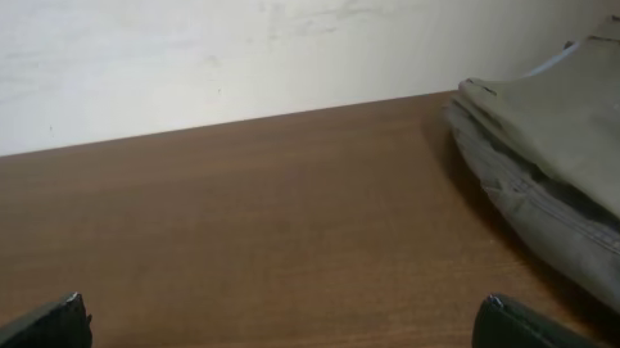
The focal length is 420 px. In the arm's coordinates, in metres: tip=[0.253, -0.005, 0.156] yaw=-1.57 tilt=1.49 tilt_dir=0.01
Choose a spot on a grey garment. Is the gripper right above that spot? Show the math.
Grey garment: at (571, 233)
Going straight down, the gripper lands: below the picture
Gap right in the picture ≈ 0.183 m
Gap up in the picture ≈ 0.160 m
Picture right, in the arm's axes = (cos(yaw), sin(yaw)) = (cos(-1.57), sin(-1.57)) = (0.001, -1.000)
Picture up, in the arm's axes = (-sin(yaw), cos(yaw)) = (1.000, 0.001)
Move = gap right · picture right + gap up · picture up = 0.183 · (0.001, -1.000) + 0.160 · (1.000, 0.001) = (0.160, -0.183) m
New position = tip + move = (0.253, -0.005) + (0.160, -0.183) = (0.413, -0.188) m
Length of the move = √(0.160² + (-0.183)²) = 0.243 m
Lined up (within 0.02 m)? 0.243 ≥ 0.02, so no
